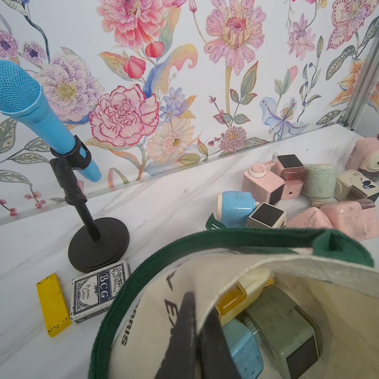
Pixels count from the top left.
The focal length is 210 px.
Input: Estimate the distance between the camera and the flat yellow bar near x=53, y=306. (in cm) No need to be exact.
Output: 34 centimetres.
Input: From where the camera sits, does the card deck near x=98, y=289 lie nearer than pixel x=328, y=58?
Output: Yes.
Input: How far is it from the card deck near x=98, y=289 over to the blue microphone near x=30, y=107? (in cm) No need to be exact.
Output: 26 centimetres.
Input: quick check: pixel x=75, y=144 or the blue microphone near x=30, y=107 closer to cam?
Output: The blue microphone near x=30, y=107.
